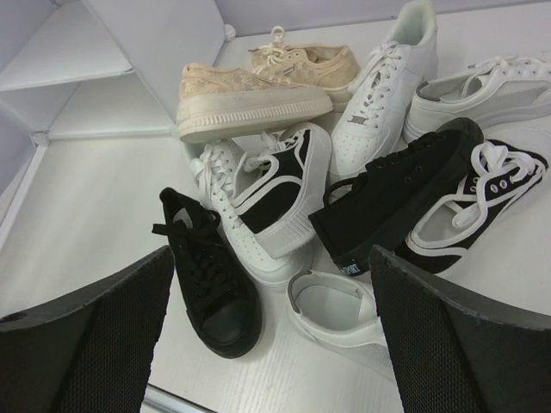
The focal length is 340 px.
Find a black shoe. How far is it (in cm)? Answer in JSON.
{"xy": [220, 296], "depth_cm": 39.6}
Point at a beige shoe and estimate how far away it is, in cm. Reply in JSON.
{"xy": [225, 102], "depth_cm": 39.2}
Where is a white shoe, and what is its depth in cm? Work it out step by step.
Position in the image: (366, 133)
Opposite edges: (356, 79), (407, 106)
Apparent span = sqrt((407 - 356)^2 + (106 - 79)^2) = 58 px
Actual span: about 7.9 cm
Depth = focal length * actual span / apparent span = 340 * 7.9 / 58 = 46.3 cm
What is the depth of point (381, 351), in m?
0.303
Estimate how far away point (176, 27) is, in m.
0.609
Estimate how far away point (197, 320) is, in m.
0.399
